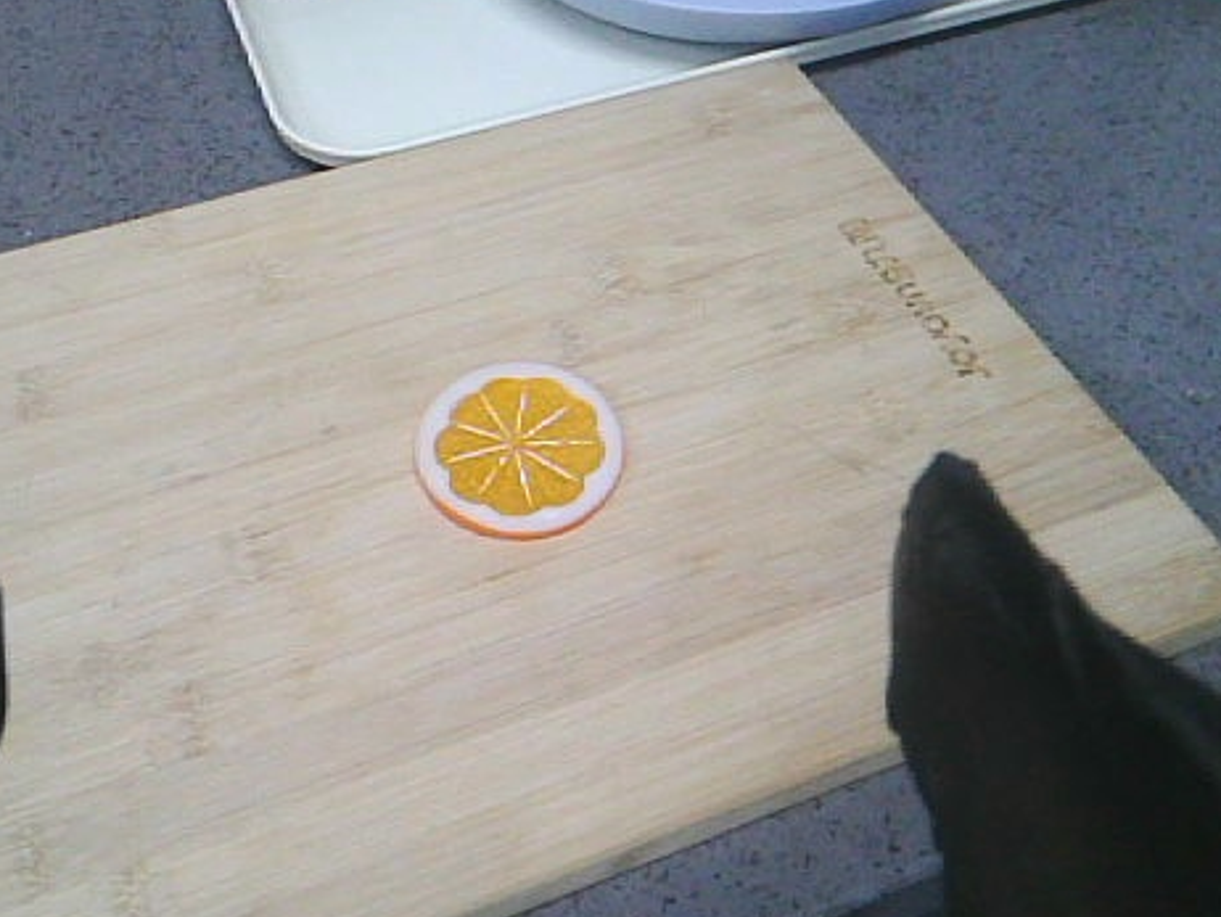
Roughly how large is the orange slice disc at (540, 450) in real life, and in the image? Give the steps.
Actual size ≈ 5.6 cm
Edges: (416, 450), (622, 450)
Size in pixels = 622 − 416 = 206 px
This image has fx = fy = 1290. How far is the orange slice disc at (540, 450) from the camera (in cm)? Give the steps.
Depth = focal length × actual size / size in pixels = 1290 × 5.6 / 206 = 35.1 cm
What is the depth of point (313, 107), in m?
0.476
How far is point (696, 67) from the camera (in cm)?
48.8
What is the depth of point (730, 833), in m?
0.297
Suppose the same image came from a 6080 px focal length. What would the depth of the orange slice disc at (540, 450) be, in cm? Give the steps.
Depth = focal length × actual size / size in pixels = 6080 × 5.6 / 206 = 165.3 cm
